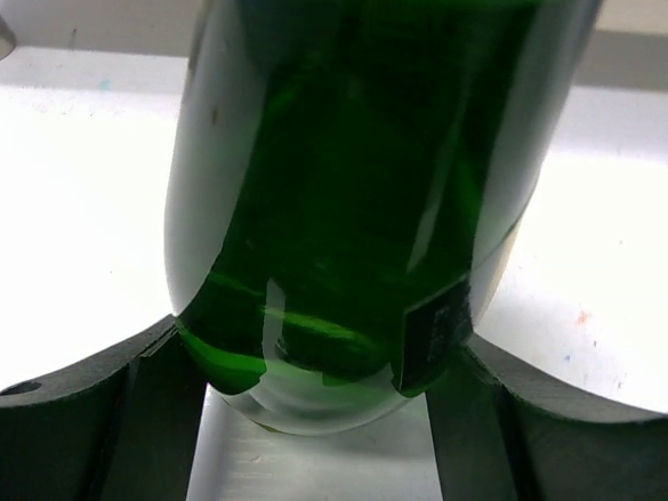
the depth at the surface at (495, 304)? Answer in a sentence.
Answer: That's 0.177 m.
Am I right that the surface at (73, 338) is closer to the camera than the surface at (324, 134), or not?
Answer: no
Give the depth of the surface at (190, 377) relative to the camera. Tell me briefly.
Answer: 0.120 m.
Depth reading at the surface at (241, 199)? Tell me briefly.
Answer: About 0.078 m.
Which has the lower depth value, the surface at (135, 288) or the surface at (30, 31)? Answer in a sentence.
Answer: The closer one is the surface at (135, 288).
